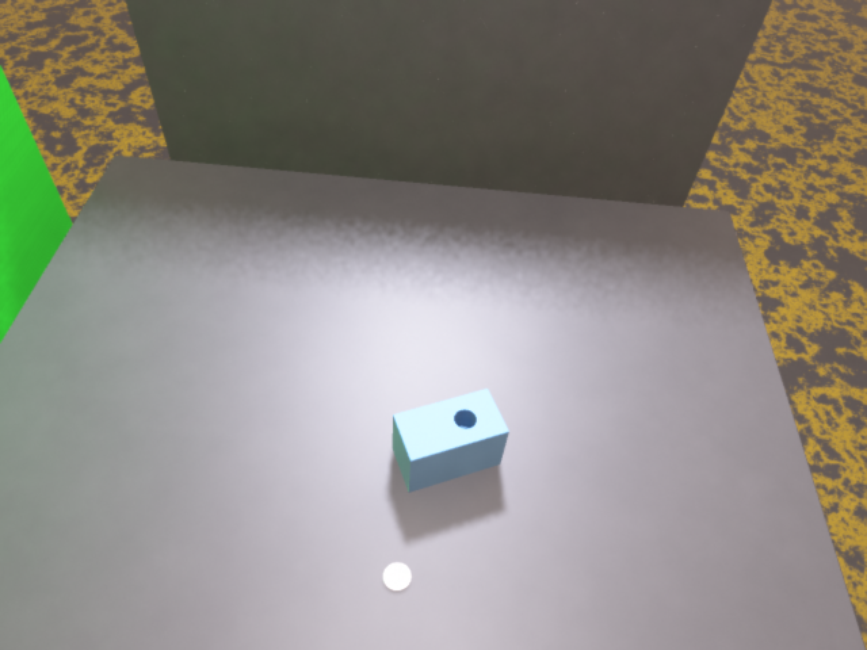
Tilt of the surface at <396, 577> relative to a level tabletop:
0 deg
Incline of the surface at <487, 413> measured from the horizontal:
0 deg
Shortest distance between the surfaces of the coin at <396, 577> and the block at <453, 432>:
5.8 cm
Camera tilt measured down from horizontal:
50 deg
